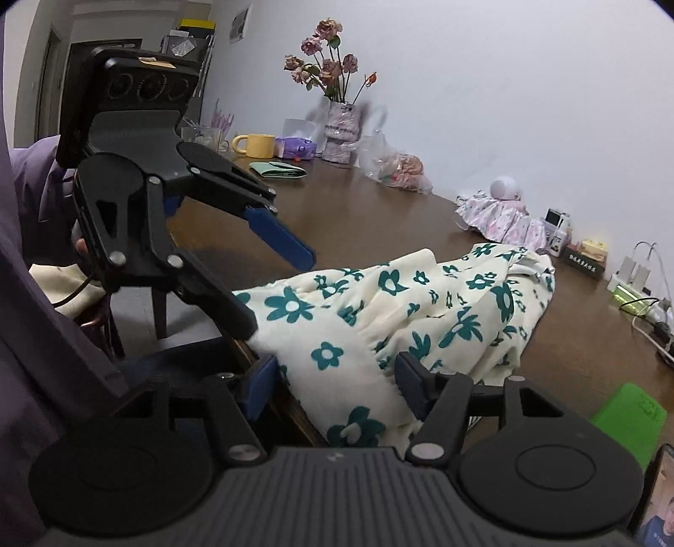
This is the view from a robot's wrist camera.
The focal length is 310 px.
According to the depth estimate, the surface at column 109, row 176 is 0.13 m from the camera.
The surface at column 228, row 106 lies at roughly 2.08 m from the camera.
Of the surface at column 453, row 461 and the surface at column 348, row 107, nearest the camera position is the surface at column 453, row 461.
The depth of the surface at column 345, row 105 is 1.05 m.
